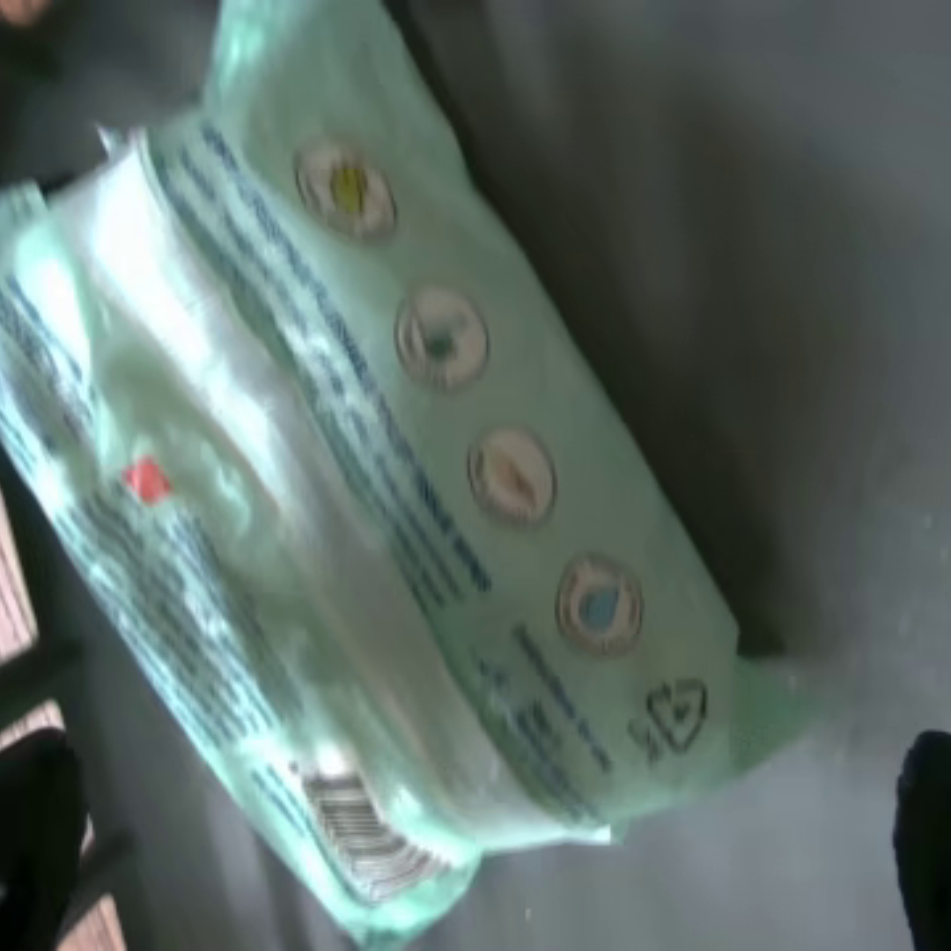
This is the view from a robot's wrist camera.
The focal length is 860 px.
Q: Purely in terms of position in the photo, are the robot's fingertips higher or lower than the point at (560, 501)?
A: lower
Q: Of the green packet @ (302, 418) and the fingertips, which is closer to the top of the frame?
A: the green packet @ (302, 418)
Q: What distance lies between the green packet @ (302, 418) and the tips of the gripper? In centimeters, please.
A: 5 cm
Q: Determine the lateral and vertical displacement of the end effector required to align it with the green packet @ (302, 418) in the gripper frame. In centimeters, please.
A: 2 cm to the left, then 3 cm up
